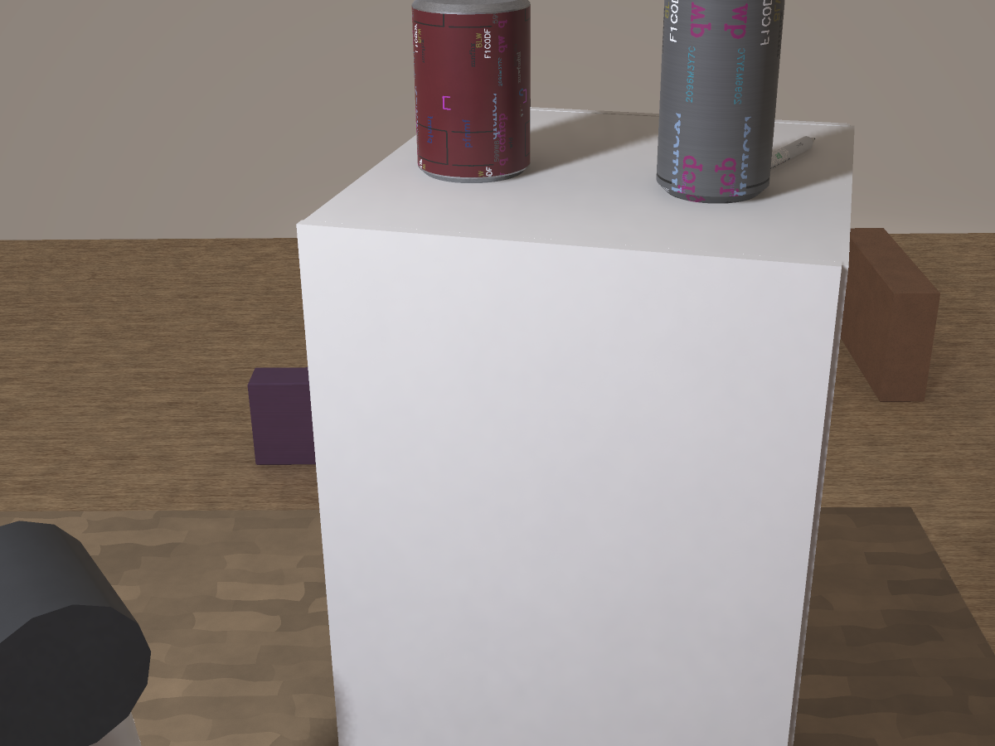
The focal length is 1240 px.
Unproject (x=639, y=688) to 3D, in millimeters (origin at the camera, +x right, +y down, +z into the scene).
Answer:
(90, 200, 789)

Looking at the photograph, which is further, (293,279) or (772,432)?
(293,279)

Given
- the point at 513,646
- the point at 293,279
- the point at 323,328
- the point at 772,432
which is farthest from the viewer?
the point at 293,279

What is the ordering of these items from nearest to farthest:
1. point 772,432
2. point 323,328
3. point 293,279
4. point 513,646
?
point 772,432 → point 323,328 → point 513,646 → point 293,279

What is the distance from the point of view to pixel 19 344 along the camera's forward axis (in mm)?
4067

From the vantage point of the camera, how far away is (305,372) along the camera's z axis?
3.269 metres

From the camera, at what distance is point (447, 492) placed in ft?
2.513

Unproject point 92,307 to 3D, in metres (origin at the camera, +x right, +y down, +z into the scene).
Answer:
(-1.420, -0.231, 4.359)

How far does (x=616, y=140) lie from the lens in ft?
2.902

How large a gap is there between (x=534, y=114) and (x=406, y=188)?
0.213 meters

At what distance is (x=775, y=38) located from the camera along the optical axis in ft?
2.336

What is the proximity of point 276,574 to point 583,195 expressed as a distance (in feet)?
2.439

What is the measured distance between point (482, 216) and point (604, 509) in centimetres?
18.8

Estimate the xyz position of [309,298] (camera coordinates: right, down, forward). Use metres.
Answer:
(-0.111, -0.044, 0.735)

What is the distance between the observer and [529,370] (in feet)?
2.349

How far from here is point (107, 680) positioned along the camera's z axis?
0.712 m

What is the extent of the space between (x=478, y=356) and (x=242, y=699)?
0.599 meters

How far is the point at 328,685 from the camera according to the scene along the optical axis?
1.191m

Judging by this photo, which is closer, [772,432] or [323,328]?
[772,432]

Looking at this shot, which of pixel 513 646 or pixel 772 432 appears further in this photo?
pixel 513 646

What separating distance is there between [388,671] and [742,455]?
0.295m

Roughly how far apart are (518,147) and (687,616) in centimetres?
31.1

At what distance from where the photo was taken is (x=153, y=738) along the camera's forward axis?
1.126m
